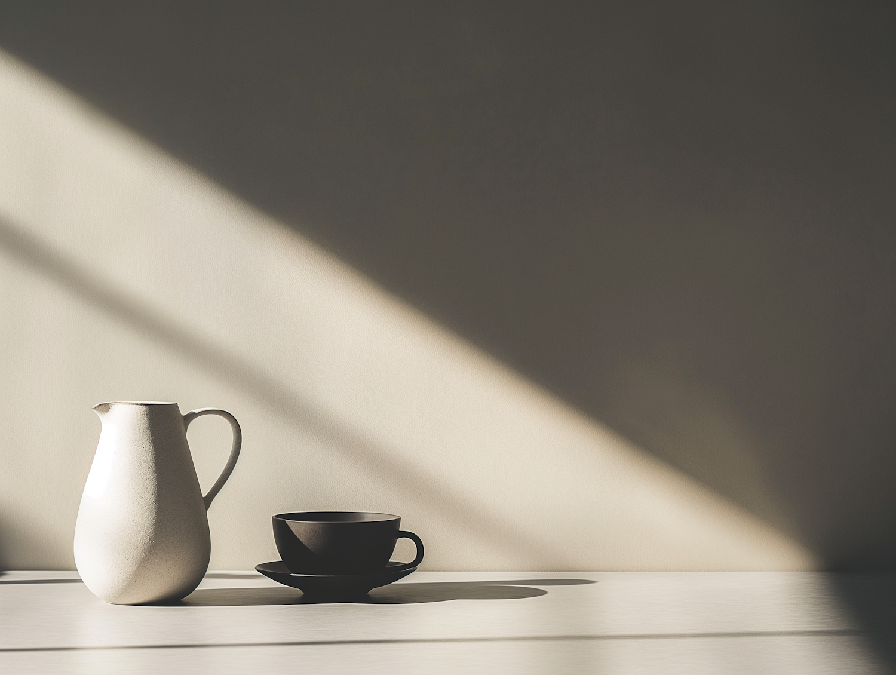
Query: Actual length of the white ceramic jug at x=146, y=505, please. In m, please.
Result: 0.158 m
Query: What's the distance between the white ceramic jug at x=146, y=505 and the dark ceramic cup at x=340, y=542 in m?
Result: 0.154 m
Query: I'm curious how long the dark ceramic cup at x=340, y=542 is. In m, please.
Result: 0.117 m
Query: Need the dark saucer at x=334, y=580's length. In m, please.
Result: 0.126 m
